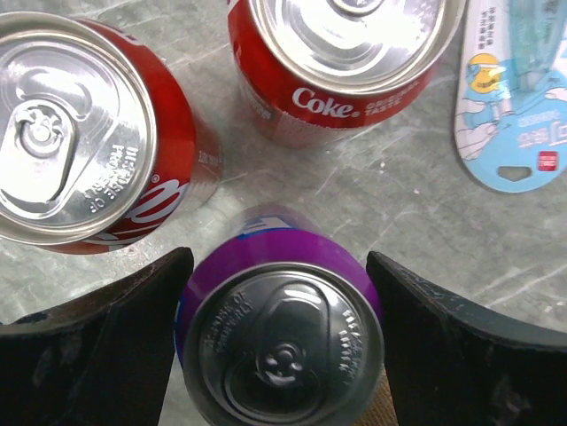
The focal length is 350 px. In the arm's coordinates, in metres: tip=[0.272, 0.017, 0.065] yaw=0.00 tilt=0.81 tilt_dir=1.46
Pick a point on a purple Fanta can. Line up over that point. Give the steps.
Purple Fanta can: at (280, 342)
Going straight down, the gripper lands at: (285, 259)
Offset right in the image ≈ -0.008 m
Offset up in the image ≈ -0.010 m
Image right, in the arm's axes = (cos(yaw), sin(yaw)) = (cos(0.00), sin(0.00)) = (1.000, 0.000)
Image up, in the arm's axes = (-sin(yaw), cos(yaw)) = (0.000, 1.000)
Move = offset right × image right + offset up × image up = -0.008 × (1.000, 0.000) + (-0.010) × (0.000, 1.000) = (-0.008, -0.010) m
New position = tip + move = (0.272, 0.017) + (-0.008, -0.010) = (0.264, 0.007) m
Distance to move = √((-0.008)² + (-0.010)²) = 0.013 m
Lined up already (within 0.02 m)? 0.013 < 0.02, so yes
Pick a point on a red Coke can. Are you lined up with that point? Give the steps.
Red Coke can: at (104, 146)
Going straight down, the gripper lands at: (285, 259)
Offset right in the image ≈ -0.050 m
Offset up in the image ≈ 0.040 m
Image right, in the arm's axes = (cos(yaw), sin(yaw)) = (cos(0.00), sin(0.00)) = (1.000, 0.000)
Image up, in the arm's axes = (-sin(yaw), cos(yaw)) = (0.000, 1.000)
Move = offset right × image right + offset up × image up = -0.050 × (1.000, 0.000) + 0.040 × (0.000, 1.000) = (-0.050, 0.040) m
New position = tip + move = (0.272, 0.017) + (-0.050, 0.040) = (0.222, 0.057) m
Distance to move = √((-0.050)² + 0.040²) = 0.064 m
Lined up (within 0.02 m)? 0.064 ≥ 0.02, so no
